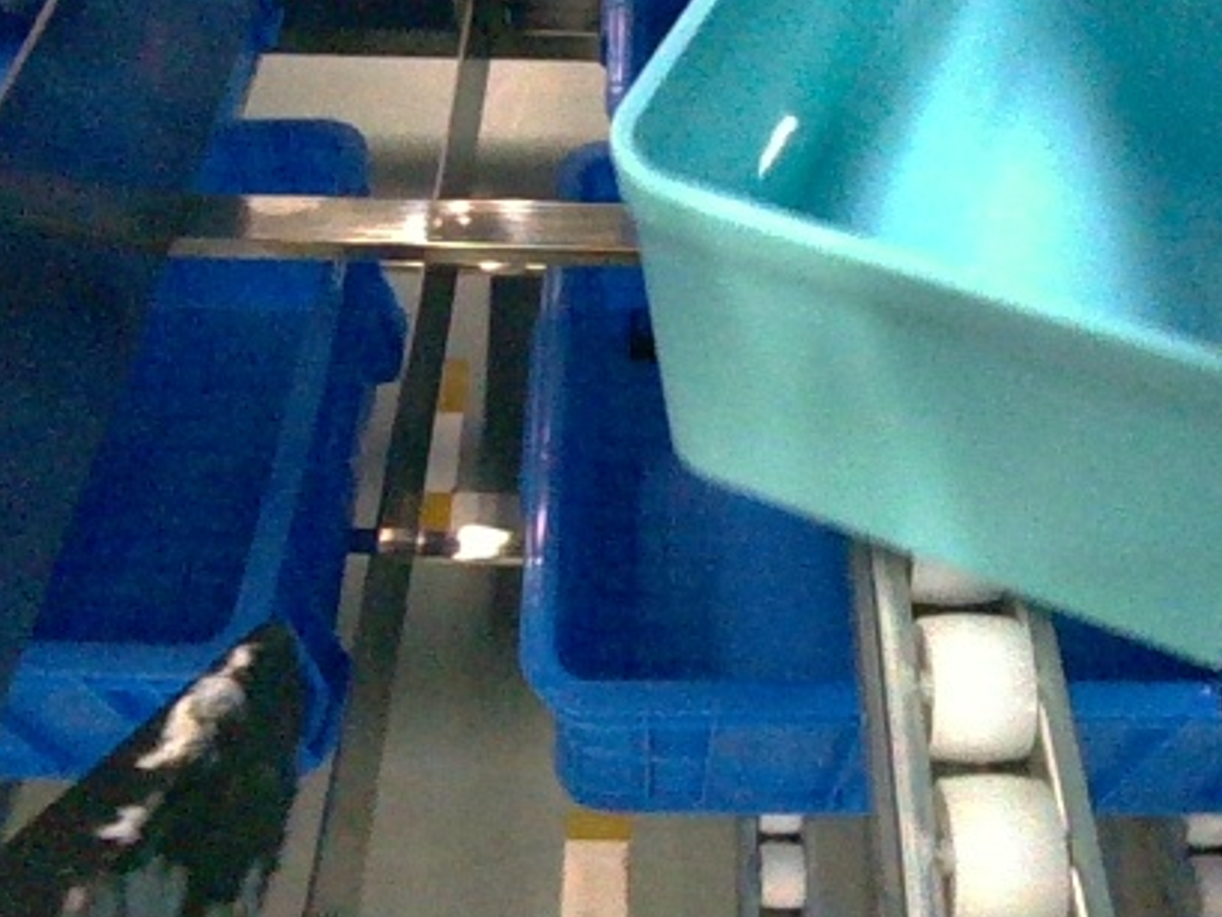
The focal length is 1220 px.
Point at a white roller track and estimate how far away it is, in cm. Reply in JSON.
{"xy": [975, 721], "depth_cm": 24.6}
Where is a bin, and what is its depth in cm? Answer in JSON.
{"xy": [1124, 240], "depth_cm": 35.2}
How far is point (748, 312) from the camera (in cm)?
19.7
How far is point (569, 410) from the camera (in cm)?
58.6
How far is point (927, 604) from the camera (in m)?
0.268
